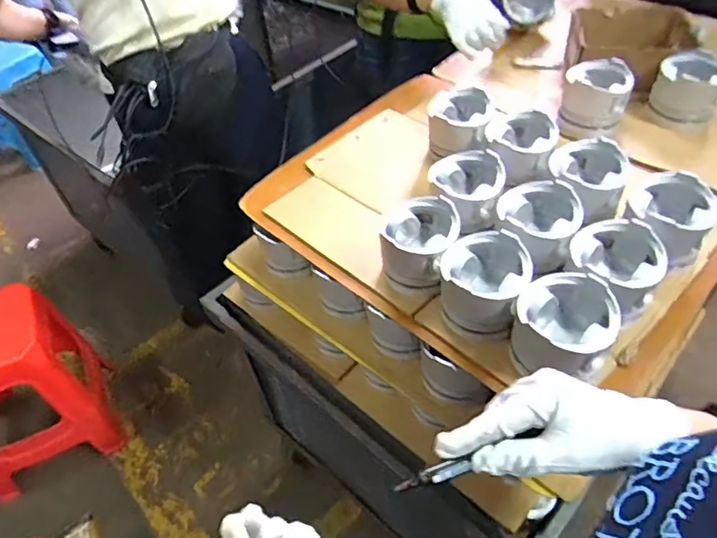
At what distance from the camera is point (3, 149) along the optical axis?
2416 mm

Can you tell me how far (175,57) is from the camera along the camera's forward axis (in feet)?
3.256

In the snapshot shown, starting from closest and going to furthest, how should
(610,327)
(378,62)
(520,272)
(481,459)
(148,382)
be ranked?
(481,459) → (610,327) → (520,272) → (378,62) → (148,382)

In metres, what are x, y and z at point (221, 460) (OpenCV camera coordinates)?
(-0.384, 0.536, 1.518)

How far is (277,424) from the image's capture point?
1.300m

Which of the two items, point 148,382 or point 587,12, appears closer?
point 587,12

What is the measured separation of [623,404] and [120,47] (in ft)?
3.373

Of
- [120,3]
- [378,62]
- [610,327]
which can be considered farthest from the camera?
[378,62]

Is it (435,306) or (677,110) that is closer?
(435,306)

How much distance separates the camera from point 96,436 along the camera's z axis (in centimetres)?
144.6

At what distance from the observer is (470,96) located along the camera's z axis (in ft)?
2.870

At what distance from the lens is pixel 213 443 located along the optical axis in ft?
5.042

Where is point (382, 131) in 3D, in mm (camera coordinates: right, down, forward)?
(44, -253, 999)

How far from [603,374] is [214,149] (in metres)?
0.803

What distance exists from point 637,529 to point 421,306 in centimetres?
43.3

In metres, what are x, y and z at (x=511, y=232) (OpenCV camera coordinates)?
(0.183, -0.043, 0.648)

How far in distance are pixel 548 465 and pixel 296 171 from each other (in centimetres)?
68.3

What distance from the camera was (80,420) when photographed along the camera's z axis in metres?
1.409

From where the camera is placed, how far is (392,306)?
2.344 feet

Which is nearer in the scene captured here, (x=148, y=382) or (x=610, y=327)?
(x=610, y=327)

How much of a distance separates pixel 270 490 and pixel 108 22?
1211 millimetres

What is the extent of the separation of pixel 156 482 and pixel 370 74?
1253mm

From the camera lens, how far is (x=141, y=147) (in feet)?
3.424
